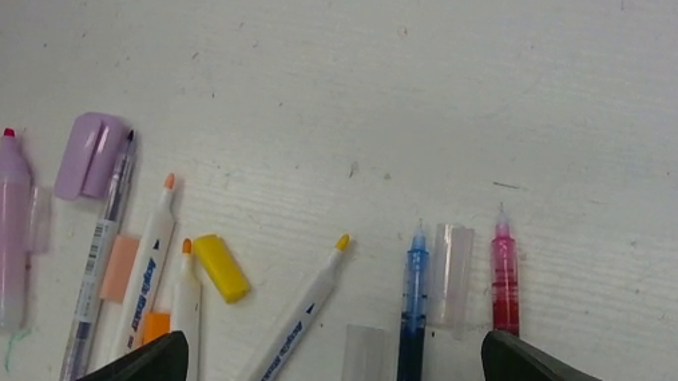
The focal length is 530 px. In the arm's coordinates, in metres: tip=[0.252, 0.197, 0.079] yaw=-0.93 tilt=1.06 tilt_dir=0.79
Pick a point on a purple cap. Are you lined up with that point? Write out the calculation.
Purple cap: pixel (96, 135)
Spot straight below the gripper: (377, 331)
Error right in the image ≈ -0.127 m
Error up in the image ≈ 0.091 m
Image right, in the arm's axes = (cos(yaw), sin(yaw)) = (cos(-0.93), sin(-0.93)) = (0.598, -0.802)
Image up, in the arm's axes = (-sin(yaw), cos(yaw)) = (0.802, 0.598)
Move = error right · image right + error up · image up = -0.127 · (0.598, -0.802) + 0.091 · (0.802, 0.598) = (-0.003, 0.156) m
Target = tip + move = (0.252, 0.197) + (-0.003, 0.156) = (0.249, 0.353) m
Length of the move = √((-0.003)² + 0.156²) = 0.156 m
Lined up (within 0.02 m)? 0.156 ≥ 0.02, so no
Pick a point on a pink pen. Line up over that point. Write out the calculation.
Pink pen: pixel (4, 199)
Spot straight below the gripper: (377, 331)
Error right in the image ≈ -0.181 m
Error up in the image ≈ 0.065 m
Image right, in the arm's axes = (cos(yaw), sin(yaw)) = (cos(-0.93), sin(-0.93)) = (0.598, -0.802)
Image up, in the arm's axes = (-sin(yaw), cos(yaw)) = (0.802, 0.598)
Move = error right · image right + error up · image up = -0.181 · (0.598, -0.802) + 0.065 · (0.802, 0.598) = (-0.056, 0.184) m
Target = tip + move = (0.252, 0.197) + (-0.056, 0.184) = (0.196, 0.381) m
Length of the move = √((-0.056)² + 0.184²) = 0.192 m
Lined up before moving (within 0.02 m)? 0.192 ≥ 0.02, so no
